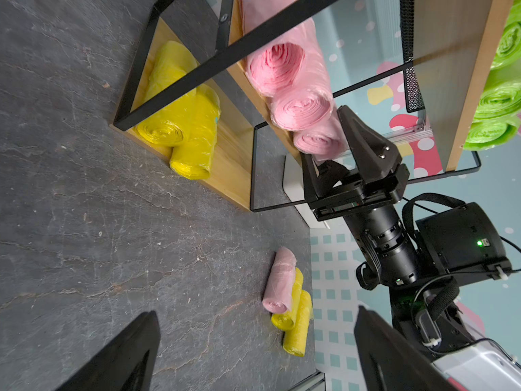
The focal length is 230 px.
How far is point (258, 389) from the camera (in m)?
0.410
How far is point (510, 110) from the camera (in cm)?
23.0
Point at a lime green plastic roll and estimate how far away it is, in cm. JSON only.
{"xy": [519, 47], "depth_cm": 18.7}
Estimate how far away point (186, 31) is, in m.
0.408
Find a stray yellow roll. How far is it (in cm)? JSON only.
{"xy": [295, 340], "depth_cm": 49.2}
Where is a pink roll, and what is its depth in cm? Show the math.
Location: (276, 302)
Edge pixels: (268, 278), (294, 282)
Size in the image = √((294 − 268)² + (282 − 278)²) = 26 px
Physical size ≈ 5.4 cm
Depth = focal length × physical size / size in the image = 230 × 5.4 / 26 = 47.8 cm
